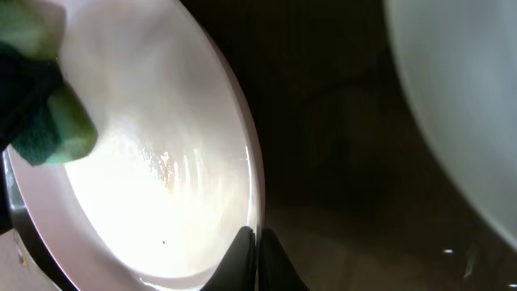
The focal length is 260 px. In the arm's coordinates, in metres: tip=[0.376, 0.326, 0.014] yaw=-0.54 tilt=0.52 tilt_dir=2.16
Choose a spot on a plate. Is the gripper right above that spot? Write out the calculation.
Plate: pixel (161, 162)
Spot straight below the gripper: (274, 220)
Gap right in the picture: about -0.059 m
Gap up in the picture: about 0.018 m
Picture right, in the arm's axes = (cos(yaw), sin(yaw)) = (cos(-0.54), sin(-0.54)) = (0.858, -0.514)
Picture up, in the arm's axes = (-sin(yaw), cos(yaw)) = (0.514, 0.858)
Move = gap right * picture right + gap up * picture up = -0.059 * (0.858, -0.514) + 0.018 * (0.514, 0.858) = (-0.041, 0.046) m
Target = tip + move = (0.376, 0.326) + (-0.041, 0.046) = (0.335, 0.372) m
Length of the move = sqrt((-0.041)^2 + 0.046^2) = 0.062 m
Lined up (within 0.02 m)? 0.062 >= 0.02, so no
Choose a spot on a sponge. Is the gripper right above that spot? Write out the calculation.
Sponge: pixel (40, 121)
Spot straight below the gripper: (274, 220)
Gap right in the picture: about -0.135 m
Gap up in the picture: about 0.035 m
Picture right, in the arm's axes = (cos(yaw), sin(yaw)) = (cos(-0.54), sin(-0.54)) = (0.858, -0.514)
Picture up, in the arm's axes = (-sin(yaw), cos(yaw)) = (0.514, 0.858)
Move = gap right * picture right + gap up * picture up = -0.135 * (0.858, -0.514) + 0.035 * (0.514, 0.858) = (-0.098, 0.099) m
Target = tip + move = (0.376, 0.326) + (-0.098, 0.099) = (0.278, 0.425) m
Length of the move = sqrt((-0.098)^2 + 0.099^2) = 0.139 m
Lined up (within 0.02 m)? 0.139 >= 0.02, so no
